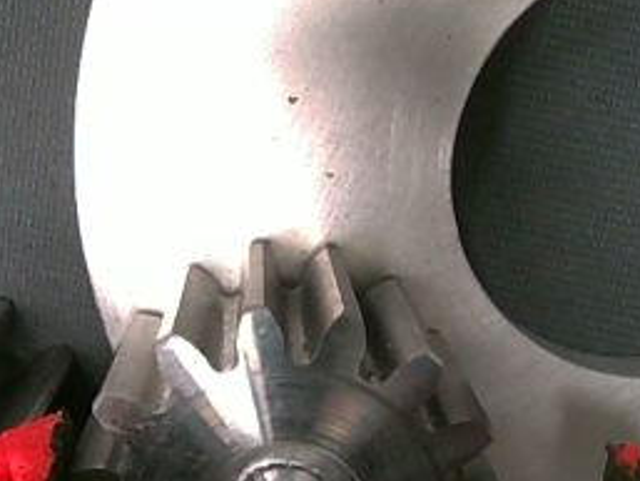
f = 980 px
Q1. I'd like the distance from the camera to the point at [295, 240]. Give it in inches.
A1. 4.2 inches

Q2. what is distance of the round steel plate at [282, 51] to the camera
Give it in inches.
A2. 4.1 inches

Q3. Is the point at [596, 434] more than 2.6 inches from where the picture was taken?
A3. Yes

